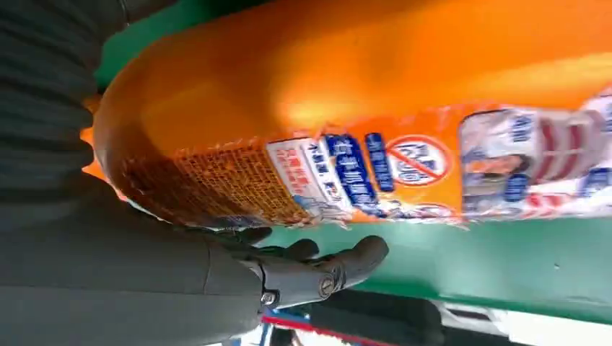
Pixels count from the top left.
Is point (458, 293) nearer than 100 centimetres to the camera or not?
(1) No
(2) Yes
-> 2
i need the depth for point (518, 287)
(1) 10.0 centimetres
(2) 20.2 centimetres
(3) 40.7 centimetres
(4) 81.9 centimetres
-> 3
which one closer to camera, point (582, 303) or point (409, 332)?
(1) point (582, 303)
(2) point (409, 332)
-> 1
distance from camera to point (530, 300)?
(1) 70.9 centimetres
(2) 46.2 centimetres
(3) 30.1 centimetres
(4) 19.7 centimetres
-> 2
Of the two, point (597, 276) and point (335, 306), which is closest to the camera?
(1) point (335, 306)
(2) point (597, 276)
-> 2
